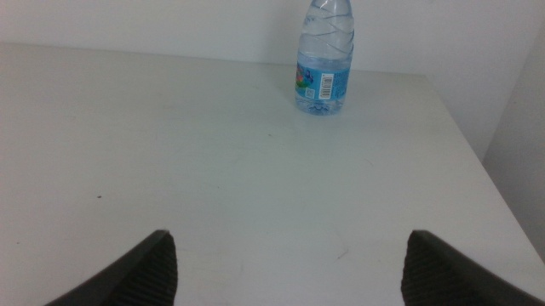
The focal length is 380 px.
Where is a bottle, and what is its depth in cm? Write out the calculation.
Pixel: (326, 46)
Opposite edges: (298, 54), (351, 59)
Size in the image = sqrt((351 - 298)^2 + (59 - 54)^2) = 53 px
Actual size ≈ 6.2 cm
Depth = focal length * actual size / size in the image = 380 * 6.2 / 53 = 44.5 cm
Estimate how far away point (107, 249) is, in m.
0.284
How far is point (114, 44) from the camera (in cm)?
62.0
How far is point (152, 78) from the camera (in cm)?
55.1
